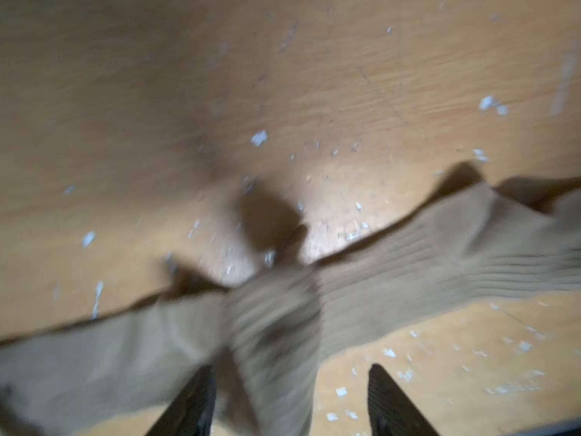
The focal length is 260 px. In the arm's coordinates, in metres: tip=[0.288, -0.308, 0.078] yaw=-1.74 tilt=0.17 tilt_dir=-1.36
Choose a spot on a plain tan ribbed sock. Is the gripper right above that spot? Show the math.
Plain tan ribbed sock: pixel (478, 245)
Where the gripper would land: (264, 271)
Error right in the picture ≈ 0.142 m
Error up in the picture ≈ 0.007 m
Picture right, in the arm's axes = (cos(yaw), sin(yaw)) = (cos(-1.74), sin(-1.74)) = (-0.168, -0.986)
Picture up, in the arm's axes = (-sin(yaw), cos(yaw)) = (0.986, -0.168)
Move = error right × picture right + error up × picture up = 0.142 × (-0.168, -0.986) + 0.007 × (0.986, -0.168) = (-0.017, -0.141) m
Target = tip + move = (0.288, -0.308) + (-0.017, -0.141) = (0.271, -0.449) m
Length of the move = √((-0.017)² + (-0.141)²) = 0.142 m
Lined up (within 0.02 m)? 0.142 ≥ 0.02, so no
